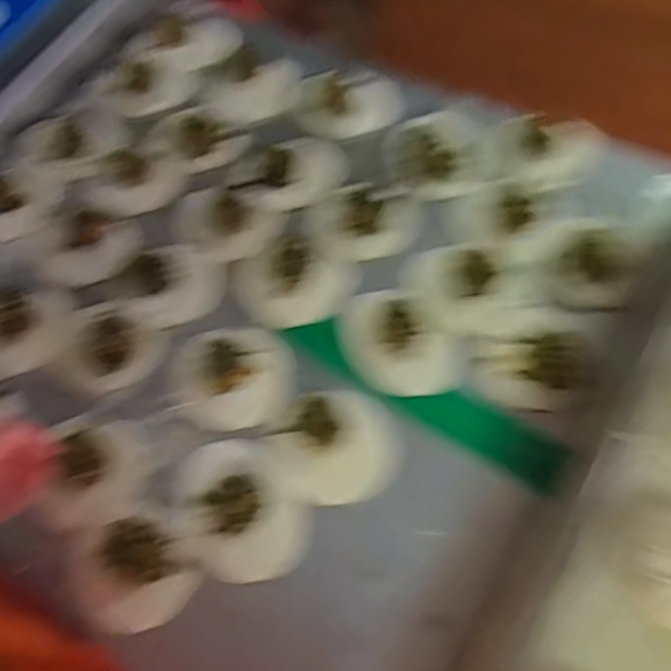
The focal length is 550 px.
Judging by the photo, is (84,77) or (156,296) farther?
(84,77)

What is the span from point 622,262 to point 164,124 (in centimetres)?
47.5

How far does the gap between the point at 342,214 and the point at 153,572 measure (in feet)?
1.128

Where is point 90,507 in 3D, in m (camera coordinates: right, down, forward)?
(-0.194, 0.136, 0.434)

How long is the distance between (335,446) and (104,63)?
1.817 ft

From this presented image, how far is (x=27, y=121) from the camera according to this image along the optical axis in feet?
2.039

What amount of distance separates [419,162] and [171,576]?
42.1 centimetres

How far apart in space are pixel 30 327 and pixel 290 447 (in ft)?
0.884

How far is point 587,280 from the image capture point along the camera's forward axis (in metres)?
0.471

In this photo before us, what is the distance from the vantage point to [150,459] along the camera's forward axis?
0.457 metres

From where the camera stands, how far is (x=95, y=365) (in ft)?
1.578

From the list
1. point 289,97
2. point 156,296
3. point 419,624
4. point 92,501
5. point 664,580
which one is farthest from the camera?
point 289,97

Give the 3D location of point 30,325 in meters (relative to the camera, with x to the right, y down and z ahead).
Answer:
(-0.277, -0.009, 0.497)

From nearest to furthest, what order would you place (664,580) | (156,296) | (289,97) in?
(664,580)
(156,296)
(289,97)

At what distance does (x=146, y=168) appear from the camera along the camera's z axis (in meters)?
0.572

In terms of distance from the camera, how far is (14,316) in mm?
490

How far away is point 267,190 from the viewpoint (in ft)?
1.797

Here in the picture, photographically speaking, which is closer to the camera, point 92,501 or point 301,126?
point 92,501

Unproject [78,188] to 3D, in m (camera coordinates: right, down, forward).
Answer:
(-0.267, -0.153, 0.570)

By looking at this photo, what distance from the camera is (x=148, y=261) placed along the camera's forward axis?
504 millimetres

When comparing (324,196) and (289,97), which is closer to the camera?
(324,196)

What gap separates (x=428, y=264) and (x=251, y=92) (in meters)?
0.300

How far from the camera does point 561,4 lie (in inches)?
32.54
